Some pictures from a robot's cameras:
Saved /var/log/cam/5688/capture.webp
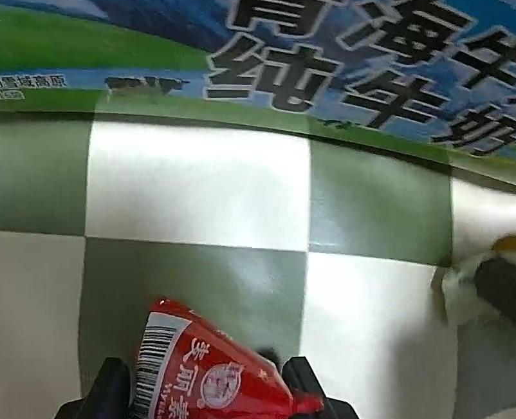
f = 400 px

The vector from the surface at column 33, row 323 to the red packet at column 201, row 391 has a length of 66 mm.
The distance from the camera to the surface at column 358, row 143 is 144 mm.
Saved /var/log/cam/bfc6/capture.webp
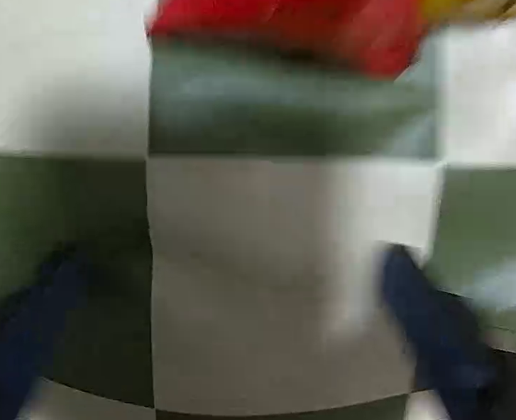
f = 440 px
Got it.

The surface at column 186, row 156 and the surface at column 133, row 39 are 36 mm apart.
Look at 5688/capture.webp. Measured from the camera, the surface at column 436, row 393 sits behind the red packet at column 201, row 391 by 48 mm.
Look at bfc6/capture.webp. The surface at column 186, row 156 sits 114 mm from the camera.
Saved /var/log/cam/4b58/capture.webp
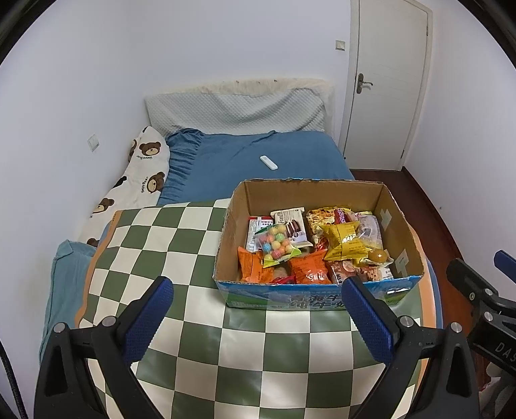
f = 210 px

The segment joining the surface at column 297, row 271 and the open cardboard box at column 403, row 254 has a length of 204 mm.
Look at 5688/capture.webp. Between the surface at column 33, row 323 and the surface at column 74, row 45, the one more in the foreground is the surface at column 74, row 45.
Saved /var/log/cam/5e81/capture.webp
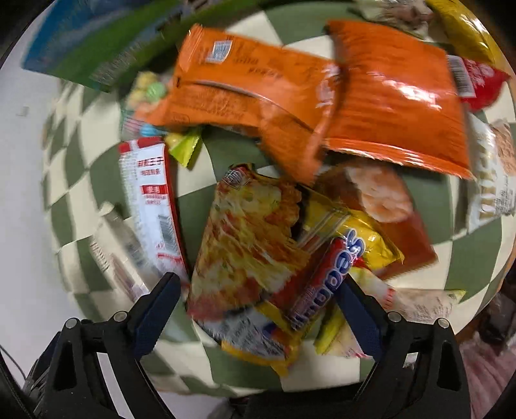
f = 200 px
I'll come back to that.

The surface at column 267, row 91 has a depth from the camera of 78 mm.
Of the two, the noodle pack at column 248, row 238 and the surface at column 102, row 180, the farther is the surface at column 102, row 180.
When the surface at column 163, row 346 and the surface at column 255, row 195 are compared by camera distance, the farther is the surface at column 163, row 346.
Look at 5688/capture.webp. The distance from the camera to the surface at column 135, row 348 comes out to 120 mm.
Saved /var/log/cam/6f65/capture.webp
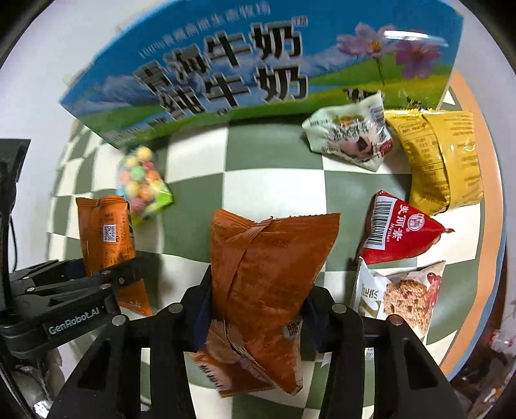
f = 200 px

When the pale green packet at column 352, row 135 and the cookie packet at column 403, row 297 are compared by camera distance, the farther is the pale green packet.
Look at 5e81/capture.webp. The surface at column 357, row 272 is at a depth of 94 mm.
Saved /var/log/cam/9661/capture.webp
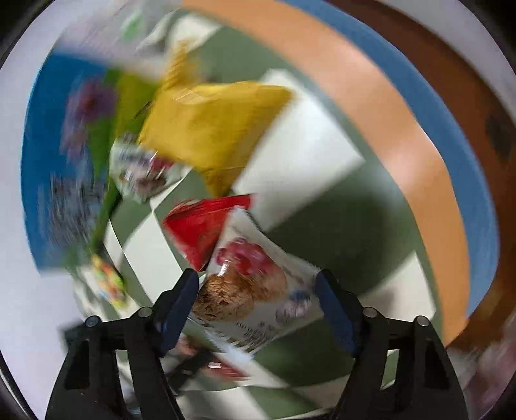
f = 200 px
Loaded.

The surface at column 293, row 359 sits 140 mm from the camera.
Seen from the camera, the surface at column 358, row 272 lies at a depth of 112 mm.
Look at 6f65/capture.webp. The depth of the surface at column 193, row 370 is 151 mm.
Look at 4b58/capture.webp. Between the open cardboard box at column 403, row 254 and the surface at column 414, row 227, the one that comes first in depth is the open cardboard box at column 403, row 254.
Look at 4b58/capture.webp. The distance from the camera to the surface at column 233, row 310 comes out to 340 mm.
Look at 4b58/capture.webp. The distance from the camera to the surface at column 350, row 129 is 1647 mm.
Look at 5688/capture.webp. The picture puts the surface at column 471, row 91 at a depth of 105 mm.
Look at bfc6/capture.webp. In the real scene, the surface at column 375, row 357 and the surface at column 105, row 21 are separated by 127 mm, point to point.
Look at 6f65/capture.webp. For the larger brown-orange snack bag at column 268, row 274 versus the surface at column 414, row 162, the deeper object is the surface at column 414, row 162.
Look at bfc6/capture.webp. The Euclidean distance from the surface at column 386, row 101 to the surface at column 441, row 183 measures 27 mm.
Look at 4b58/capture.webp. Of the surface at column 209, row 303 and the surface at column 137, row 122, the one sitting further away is the surface at column 137, row 122.
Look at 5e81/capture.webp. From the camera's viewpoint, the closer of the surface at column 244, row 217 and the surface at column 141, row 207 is the surface at column 244, row 217.
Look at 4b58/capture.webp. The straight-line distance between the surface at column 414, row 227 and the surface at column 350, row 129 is 1035 mm.
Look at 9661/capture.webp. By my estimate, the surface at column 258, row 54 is 104 mm from the camera.
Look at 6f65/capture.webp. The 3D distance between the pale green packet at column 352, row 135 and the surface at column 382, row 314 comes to 130 mm.
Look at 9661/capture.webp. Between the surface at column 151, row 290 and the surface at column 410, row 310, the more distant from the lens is the surface at column 151, row 290.
